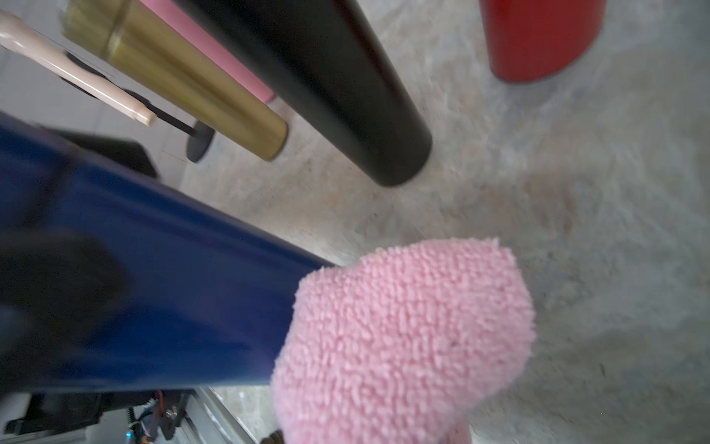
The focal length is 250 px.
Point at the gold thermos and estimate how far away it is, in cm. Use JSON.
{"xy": [184, 76], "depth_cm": 27.4}
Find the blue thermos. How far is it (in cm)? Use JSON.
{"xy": [172, 292], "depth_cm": 7.1}
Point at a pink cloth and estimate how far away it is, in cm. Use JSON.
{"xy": [403, 338], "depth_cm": 5.4}
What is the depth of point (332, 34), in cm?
12.6
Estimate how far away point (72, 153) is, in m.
0.061
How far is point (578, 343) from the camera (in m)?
0.140
